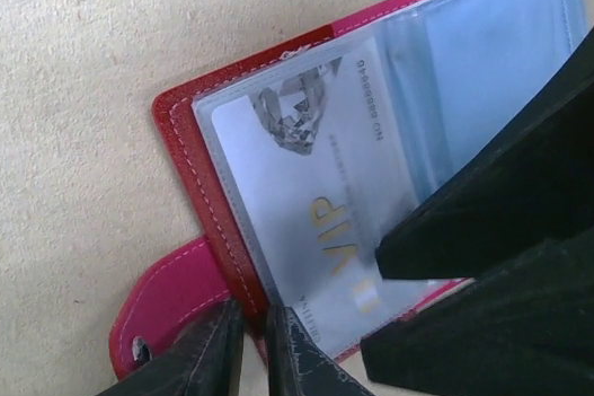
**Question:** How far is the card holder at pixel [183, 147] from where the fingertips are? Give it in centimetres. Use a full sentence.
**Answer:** Distance from the claw tips to the card holder at pixel [183, 147] is estimated at 5.4 centimetres.

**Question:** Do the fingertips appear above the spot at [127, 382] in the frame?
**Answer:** Yes.

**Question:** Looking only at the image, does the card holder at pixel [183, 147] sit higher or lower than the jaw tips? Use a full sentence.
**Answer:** The card holder at pixel [183, 147] is higher in the image.

